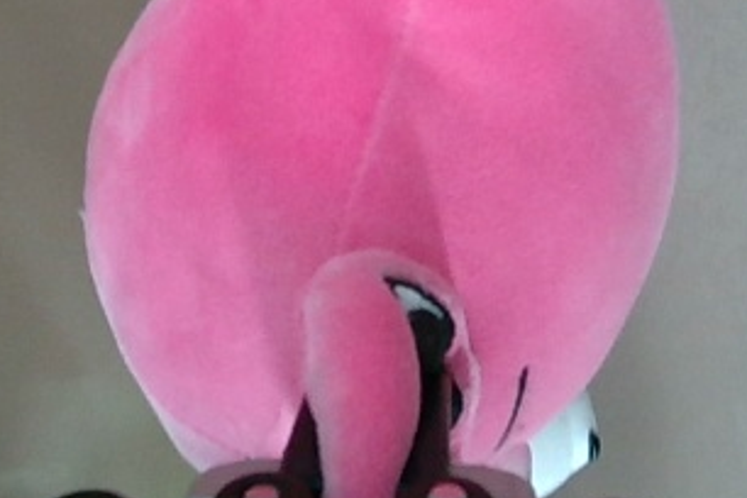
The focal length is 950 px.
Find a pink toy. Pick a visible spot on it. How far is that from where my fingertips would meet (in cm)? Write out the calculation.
Where the fingertips would meet: pixel (376, 468), depth: about 16.4 cm
Pink toy: pixel (394, 93), depth: about 18.5 cm
Forward = object depth - fingertip depth = 18.5 - 16.4 = 2.1 cm
Right of the fingertips: about 0.2 cm
Down from the fingertips: about -6.5 cm
Distance = sqrt(forward^2 + right^2 + down^2) = sqrt(2.1^2 + 0.2^2 + (-6.5)^2) = 6.8 cm
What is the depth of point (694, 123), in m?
0.565
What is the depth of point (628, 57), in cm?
20.5
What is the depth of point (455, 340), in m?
0.167
